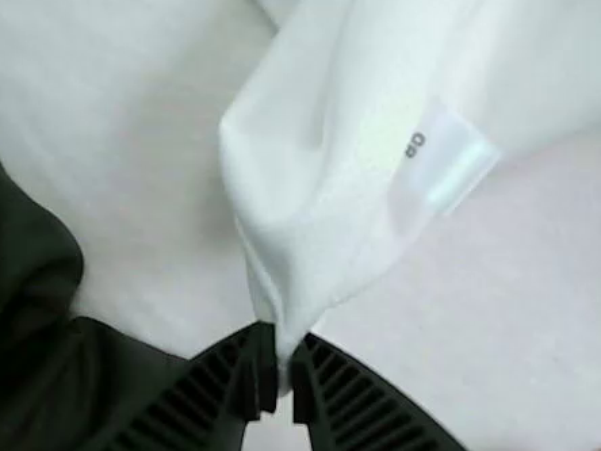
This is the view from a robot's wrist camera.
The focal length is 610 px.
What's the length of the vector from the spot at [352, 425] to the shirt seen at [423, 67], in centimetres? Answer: 8.6 cm
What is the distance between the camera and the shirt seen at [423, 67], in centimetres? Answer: 14.4 cm
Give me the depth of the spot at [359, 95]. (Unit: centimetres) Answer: 14.4 cm
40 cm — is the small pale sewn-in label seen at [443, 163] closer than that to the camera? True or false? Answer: True
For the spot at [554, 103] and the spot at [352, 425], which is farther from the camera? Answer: The spot at [554, 103]
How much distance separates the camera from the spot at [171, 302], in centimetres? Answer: 18.0 cm
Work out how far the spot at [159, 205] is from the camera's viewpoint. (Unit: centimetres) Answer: 16.9 cm
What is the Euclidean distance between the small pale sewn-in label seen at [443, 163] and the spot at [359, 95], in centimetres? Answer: 2.6 cm
